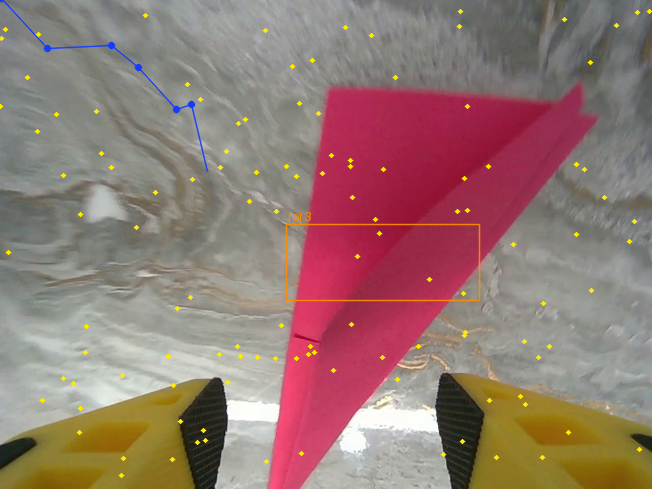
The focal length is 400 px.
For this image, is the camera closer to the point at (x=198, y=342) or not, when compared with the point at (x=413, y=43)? Nope
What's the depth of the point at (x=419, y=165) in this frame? About 148 millimetres
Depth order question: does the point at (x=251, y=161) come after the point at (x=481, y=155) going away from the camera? Yep
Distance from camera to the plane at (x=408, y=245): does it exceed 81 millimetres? Yep
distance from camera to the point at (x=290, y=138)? About 159 millimetres
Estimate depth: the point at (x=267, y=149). About 161 millimetres
